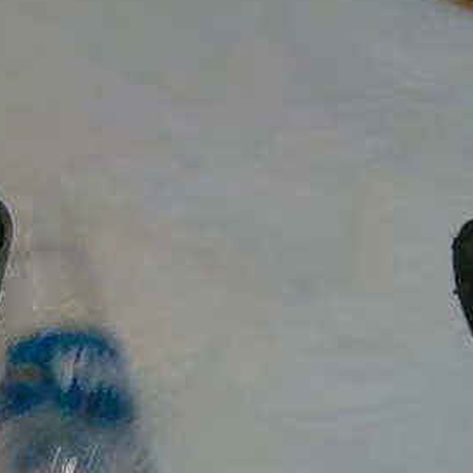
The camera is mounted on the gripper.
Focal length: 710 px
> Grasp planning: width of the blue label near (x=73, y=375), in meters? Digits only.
0.035
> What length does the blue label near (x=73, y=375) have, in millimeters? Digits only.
51
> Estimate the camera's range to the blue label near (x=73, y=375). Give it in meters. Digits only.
0.289
